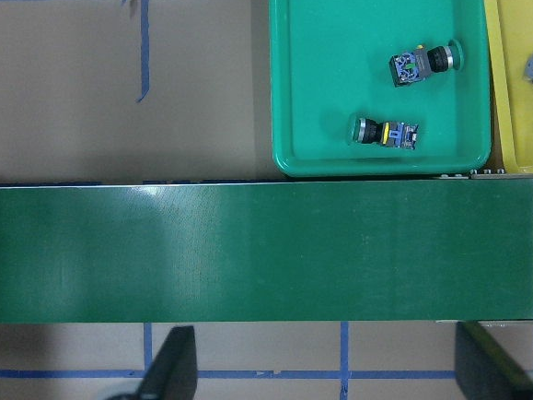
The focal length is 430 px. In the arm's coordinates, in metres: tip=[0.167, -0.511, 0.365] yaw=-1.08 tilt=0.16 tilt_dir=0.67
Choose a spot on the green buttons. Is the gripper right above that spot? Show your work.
Green buttons: pixel (422, 61)
Going straight down, the gripper lands at: (311, 245)
Offset right in the image ≈ 0.133 m
Offset up in the image ≈ 0.204 m
Image right, in the arm's axes = (cos(yaw), sin(yaw)) = (cos(-1.08), sin(-1.08)) = (0.471, -0.882)
Image up, in the arm's axes = (-sin(yaw), cos(yaw)) = (0.882, 0.471)
Move = offset right × image right + offset up × image up = 0.133 × (0.471, -0.882) + 0.204 × (0.882, 0.471) = (0.243, -0.021) m
Target = tip + move = (0.167, -0.511) + (0.243, -0.021) = (0.410, -0.532) m
Length of the move = √(0.243² + (-0.021)²) = 0.244 m
Lined up (within 0.02 m)? 0.244 ≥ 0.02, so no
